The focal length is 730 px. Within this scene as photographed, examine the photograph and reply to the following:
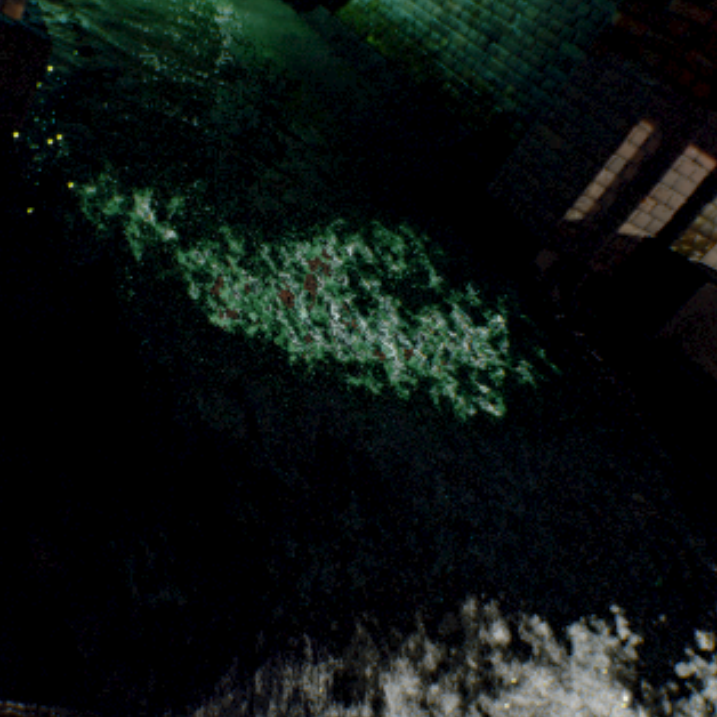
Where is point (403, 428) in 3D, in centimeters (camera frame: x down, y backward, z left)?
(29, -318, -17)

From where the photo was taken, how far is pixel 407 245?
15.3 feet

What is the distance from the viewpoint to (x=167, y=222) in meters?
3.02

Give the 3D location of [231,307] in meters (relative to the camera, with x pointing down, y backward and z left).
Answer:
(-0.22, -3.03, 0.55)

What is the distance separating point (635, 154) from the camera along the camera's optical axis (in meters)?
4.45

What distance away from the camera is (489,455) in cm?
349

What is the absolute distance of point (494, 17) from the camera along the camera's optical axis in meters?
6.20

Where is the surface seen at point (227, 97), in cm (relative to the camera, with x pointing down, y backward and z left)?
(-209, -567, 108)

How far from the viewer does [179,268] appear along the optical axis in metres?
2.75

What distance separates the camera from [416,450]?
124 inches

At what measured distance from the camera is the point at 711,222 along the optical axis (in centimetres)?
481

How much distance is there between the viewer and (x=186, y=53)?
606cm
